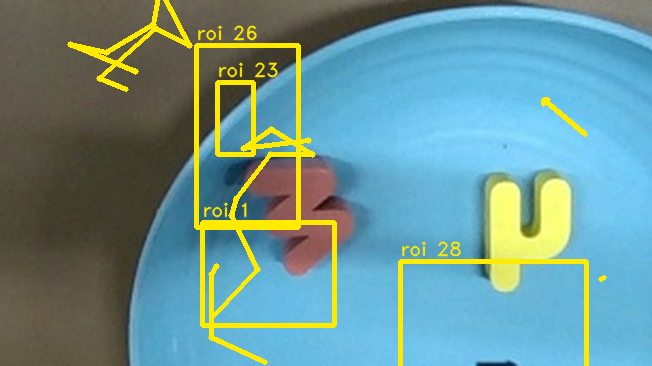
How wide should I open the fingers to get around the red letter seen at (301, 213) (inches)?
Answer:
0.9 inches.
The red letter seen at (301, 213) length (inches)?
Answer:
1.3 inches.
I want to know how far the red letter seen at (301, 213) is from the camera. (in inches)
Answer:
9.2 inches.
